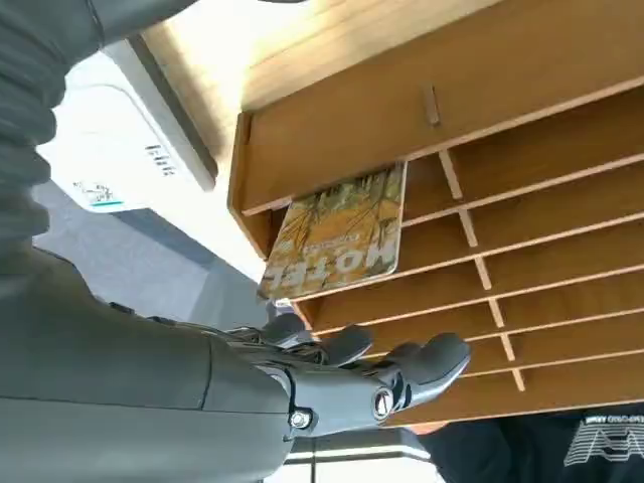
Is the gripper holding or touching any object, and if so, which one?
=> The gripper does not appear to be holding anything, as its fingers are extended and no object is visible in its grasp.
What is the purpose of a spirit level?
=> A spirit level is used to check whether a surface is perfectly horizontal or vertical.
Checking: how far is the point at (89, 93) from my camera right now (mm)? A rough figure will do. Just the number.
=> 199
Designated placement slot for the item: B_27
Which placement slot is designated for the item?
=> The designated placement slot is B_27.
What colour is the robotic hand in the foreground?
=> The robotic hand is dark grey.
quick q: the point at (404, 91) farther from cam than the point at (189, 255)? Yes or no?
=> No
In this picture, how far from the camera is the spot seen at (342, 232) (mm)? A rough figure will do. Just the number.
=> 157
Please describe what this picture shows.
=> The picture shows a grey robotic hand extended in front of a brown wooden shelving unit with narrow compartments, one of which has a printed magazine or booklet protruding from it.
